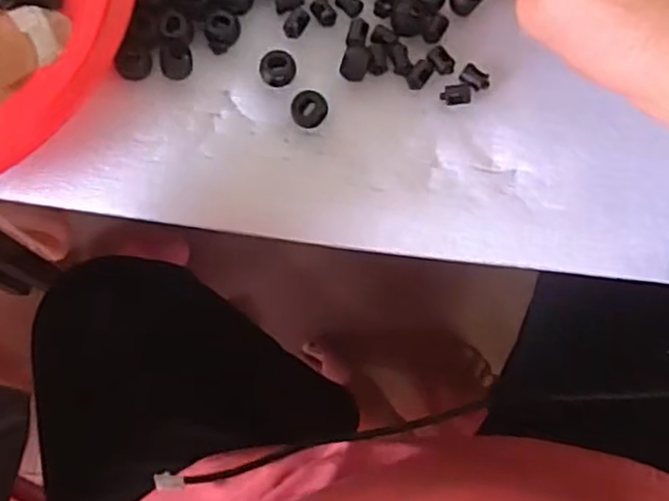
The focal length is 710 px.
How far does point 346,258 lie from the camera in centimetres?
112.2

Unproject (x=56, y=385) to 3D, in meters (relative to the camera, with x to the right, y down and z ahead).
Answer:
(-0.231, 0.112, 0.591)

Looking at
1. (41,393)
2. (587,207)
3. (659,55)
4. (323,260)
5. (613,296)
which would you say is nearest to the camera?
(659,55)

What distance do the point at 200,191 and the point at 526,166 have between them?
0.157m

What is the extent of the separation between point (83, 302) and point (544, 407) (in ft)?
1.273

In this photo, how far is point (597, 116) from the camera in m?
0.346

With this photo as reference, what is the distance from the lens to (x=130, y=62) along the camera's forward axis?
1.129 feet

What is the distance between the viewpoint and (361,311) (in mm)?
1129

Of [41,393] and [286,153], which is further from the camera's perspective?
[41,393]

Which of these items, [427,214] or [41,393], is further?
[41,393]

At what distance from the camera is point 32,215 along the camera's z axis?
77.2 cm

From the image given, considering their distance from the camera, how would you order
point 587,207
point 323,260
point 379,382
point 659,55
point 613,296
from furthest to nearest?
1. point 323,260
2. point 379,382
3. point 613,296
4. point 587,207
5. point 659,55

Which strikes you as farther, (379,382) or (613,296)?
(379,382)

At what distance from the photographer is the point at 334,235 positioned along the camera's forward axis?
1.110 ft

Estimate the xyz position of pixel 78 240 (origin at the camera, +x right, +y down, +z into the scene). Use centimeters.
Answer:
(-36.3, -1.4, 100.5)

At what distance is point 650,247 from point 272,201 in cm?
17.9

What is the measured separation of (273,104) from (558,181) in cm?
14.3

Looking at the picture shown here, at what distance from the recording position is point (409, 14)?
1.145 feet

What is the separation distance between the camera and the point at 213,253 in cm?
106.0

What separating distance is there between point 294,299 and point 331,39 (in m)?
0.774

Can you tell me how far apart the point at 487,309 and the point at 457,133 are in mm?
802

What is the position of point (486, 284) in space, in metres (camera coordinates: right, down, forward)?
(0.238, 0.054, 1.116)

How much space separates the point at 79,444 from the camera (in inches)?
22.89
